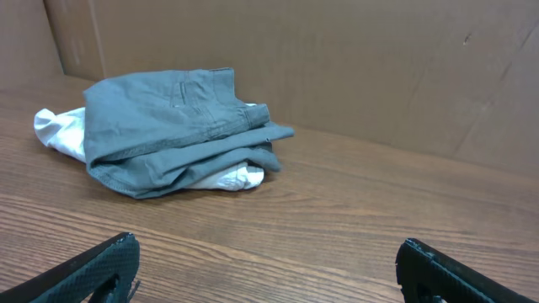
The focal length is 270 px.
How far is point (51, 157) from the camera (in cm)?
37.9
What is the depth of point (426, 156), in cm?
59.8
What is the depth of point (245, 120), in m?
0.419
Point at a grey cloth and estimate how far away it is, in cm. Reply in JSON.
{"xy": [173, 130], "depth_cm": 36.5}
